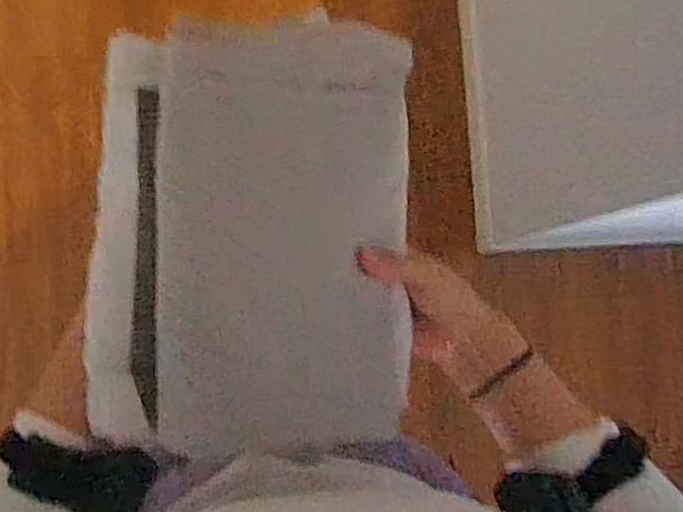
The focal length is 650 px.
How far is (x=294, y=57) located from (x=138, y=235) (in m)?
0.145

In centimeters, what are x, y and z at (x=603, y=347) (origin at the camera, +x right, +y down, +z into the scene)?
(51.9, 18.2, 139.3)

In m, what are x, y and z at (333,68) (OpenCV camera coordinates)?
(-0.006, -0.116, 0.404)

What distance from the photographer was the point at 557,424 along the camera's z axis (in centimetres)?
48.6

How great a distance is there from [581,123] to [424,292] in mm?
782

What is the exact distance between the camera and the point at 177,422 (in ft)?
1.297

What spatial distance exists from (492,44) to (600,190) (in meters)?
0.431

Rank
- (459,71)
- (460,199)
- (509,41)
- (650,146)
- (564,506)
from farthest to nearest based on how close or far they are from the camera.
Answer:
(460,199) → (459,71) → (509,41) → (650,146) → (564,506)

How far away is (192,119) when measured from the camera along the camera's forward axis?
38.0cm

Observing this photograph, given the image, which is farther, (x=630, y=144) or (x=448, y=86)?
(x=448, y=86)

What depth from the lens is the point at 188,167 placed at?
1.264 ft

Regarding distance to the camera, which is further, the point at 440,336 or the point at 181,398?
the point at 440,336

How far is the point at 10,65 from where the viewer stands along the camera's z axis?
1413mm

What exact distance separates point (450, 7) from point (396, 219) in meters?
1.247

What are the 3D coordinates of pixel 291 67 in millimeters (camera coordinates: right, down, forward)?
(-31, -115, 395)

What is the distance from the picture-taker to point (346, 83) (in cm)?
41.1

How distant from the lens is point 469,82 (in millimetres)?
1503

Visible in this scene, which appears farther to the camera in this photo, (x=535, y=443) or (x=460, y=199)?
(x=460, y=199)

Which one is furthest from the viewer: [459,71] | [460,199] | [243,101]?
[460,199]

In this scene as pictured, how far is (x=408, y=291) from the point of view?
19.05 inches

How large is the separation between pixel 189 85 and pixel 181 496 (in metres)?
0.249

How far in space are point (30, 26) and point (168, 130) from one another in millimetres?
1310

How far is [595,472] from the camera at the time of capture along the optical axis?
0.463 meters
